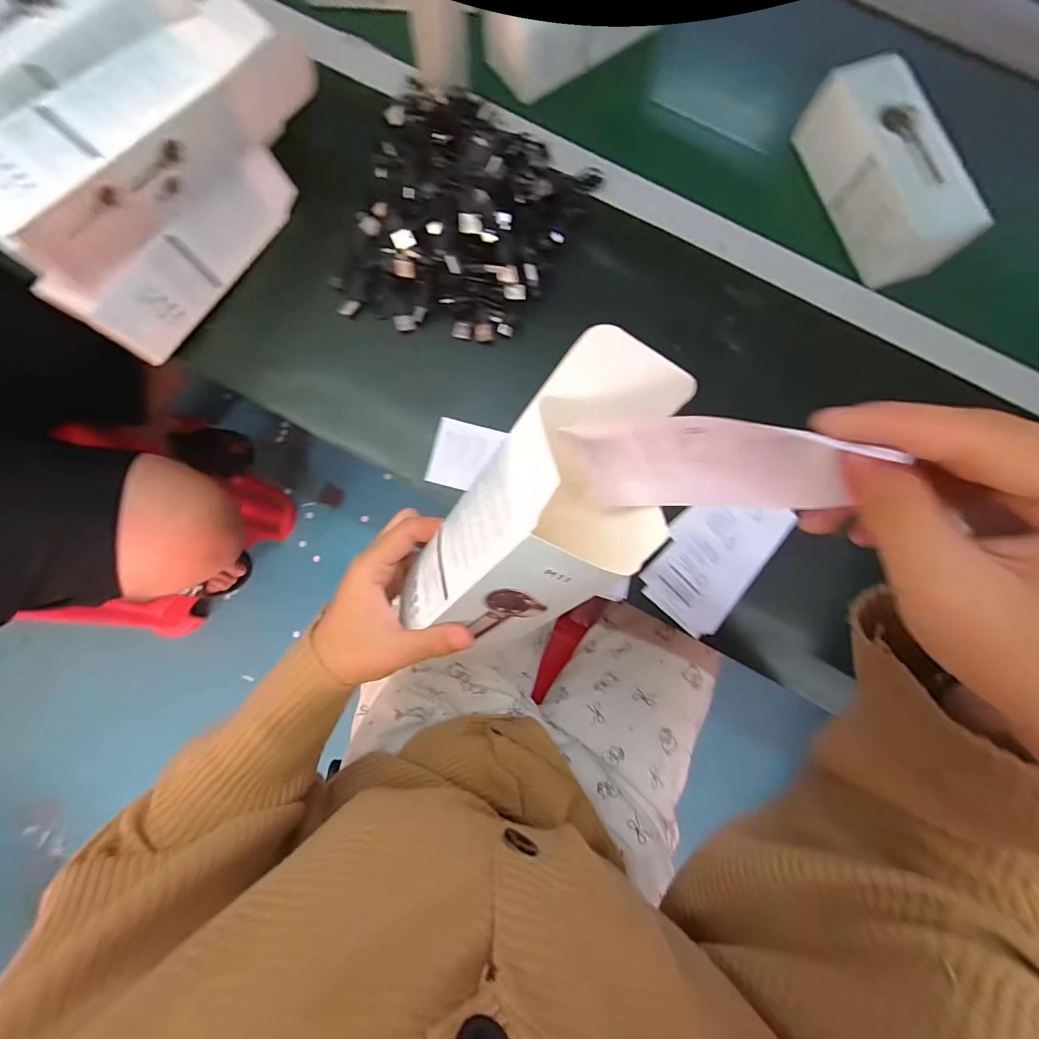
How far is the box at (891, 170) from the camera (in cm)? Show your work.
Opposite edges: (829, 73), (936, 268)
True size ≈ 18.5 cm
Apparent size = √((936 - 829)² + (268 - 73)²) = 222 px
Focal length ≈ 460 px
Distance from the camera = focal length · true size / apparent size = 460 · 18.5 / 222 = 38.3 cm
